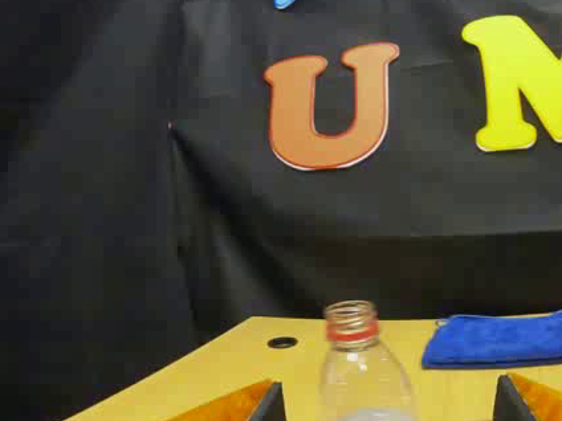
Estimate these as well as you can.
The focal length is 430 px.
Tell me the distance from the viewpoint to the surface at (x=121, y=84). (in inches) It's roughly 34.9 in from the lens.
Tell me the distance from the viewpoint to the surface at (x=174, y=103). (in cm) Roughly 98.1 cm from the viewpoint.
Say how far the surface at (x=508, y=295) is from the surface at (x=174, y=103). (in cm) 88.2 cm
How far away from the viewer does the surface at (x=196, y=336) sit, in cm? 96.0 cm, roughly.
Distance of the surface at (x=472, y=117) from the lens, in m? Estimated at 0.691 m.
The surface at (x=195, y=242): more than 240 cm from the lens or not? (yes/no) no
